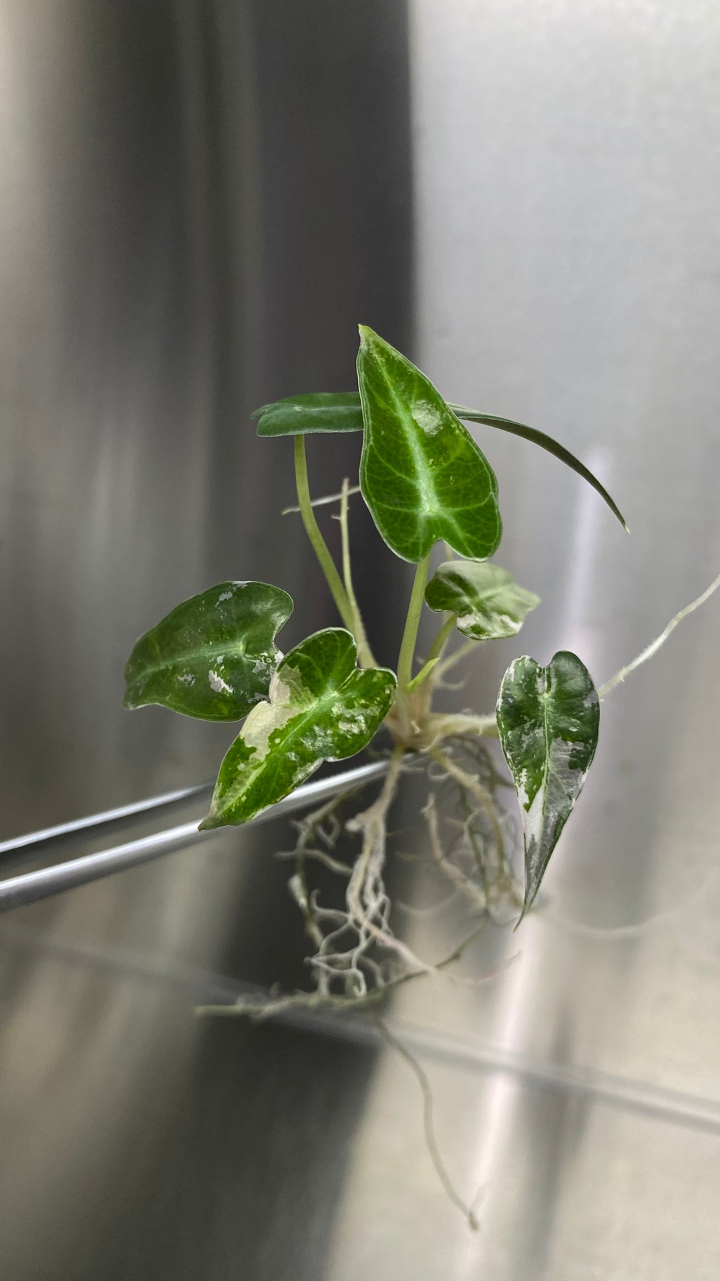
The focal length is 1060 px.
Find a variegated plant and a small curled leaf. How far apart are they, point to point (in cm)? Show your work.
Variegated plant: at (346, 669), depth ≈ 12.9 cm
Small curled leaf: at (546, 748), depth ≈ 12.1 cm
Difference across the image ≈ 2.4 cm
Depth difference = 12.9 − 12.1 = 0.8 cm
Distance = √(difference across the image² + depth difference²) = √(2.4² + 0.8²) = 2.5 cm
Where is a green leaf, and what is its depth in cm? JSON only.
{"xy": [353, 420], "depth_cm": 12.9}
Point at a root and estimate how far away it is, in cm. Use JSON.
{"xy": [431, 1126], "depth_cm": 14.2}
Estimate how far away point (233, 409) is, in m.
0.192
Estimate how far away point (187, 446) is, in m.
0.190
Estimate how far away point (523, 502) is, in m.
0.204
